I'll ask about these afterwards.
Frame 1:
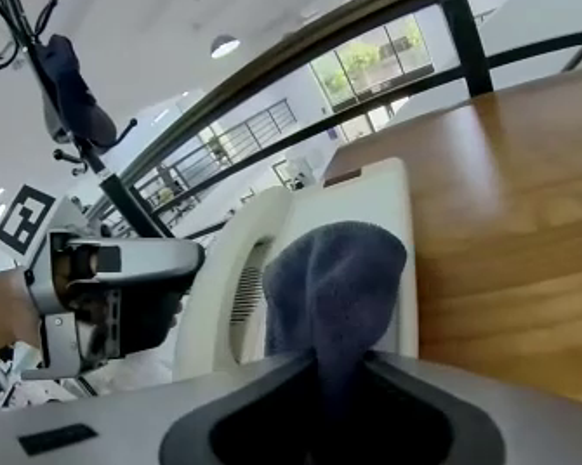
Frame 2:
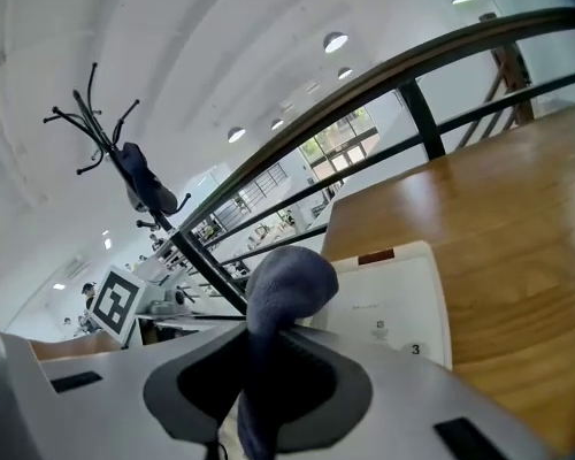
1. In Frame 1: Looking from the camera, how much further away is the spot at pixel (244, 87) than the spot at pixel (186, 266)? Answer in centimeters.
The depth of the spot at pixel (244, 87) exceeds that of the spot at pixel (186, 266) by 48.6 cm.
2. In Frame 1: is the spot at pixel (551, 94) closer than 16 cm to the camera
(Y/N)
N
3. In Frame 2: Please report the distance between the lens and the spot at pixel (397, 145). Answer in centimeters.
The estimated depth of the spot at pixel (397, 145) from the camera is 49.2 cm.
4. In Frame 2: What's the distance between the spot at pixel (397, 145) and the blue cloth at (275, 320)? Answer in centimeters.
The direct distance between the spot at pixel (397, 145) and the blue cloth at (275, 320) works out to 62.2 cm.
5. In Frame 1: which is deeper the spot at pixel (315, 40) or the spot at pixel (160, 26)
For the spot at pixel (315, 40) versus the spot at pixel (160, 26), the deeper object is the spot at pixel (160, 26).
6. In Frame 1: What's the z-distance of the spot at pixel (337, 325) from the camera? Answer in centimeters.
The camera is separated from the spot at pixel (337, 325) by 10.0 cm.
